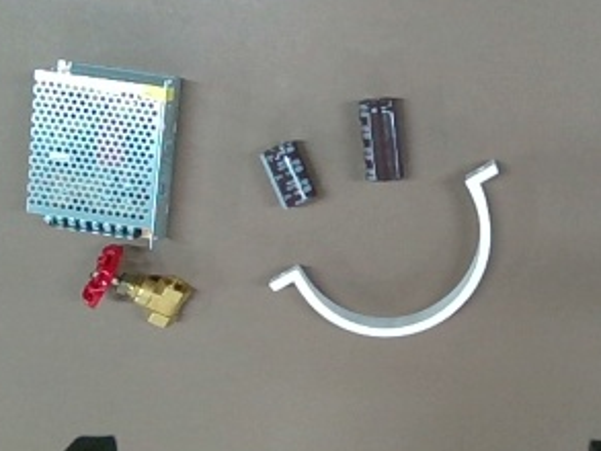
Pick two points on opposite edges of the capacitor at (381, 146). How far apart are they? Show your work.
Actual span ≈ 6.4 cm
Edges: (378, 98), (384, 182)
Apparent span = √((384 − 378)² + (182 − 98)²) = 84 px
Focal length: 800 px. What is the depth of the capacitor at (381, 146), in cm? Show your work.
Distance = focal length × actual span / apparent span = 800 × 6.4 / 84 = 61.0 cm
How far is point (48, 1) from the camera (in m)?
0.61
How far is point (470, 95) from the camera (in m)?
0.61
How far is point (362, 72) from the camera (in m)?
0.61
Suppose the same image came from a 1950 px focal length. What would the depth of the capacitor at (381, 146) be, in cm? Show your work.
Distance = focal length × actual span / apparent span = 1950 × 6.4 / 84 = 148.6 cm
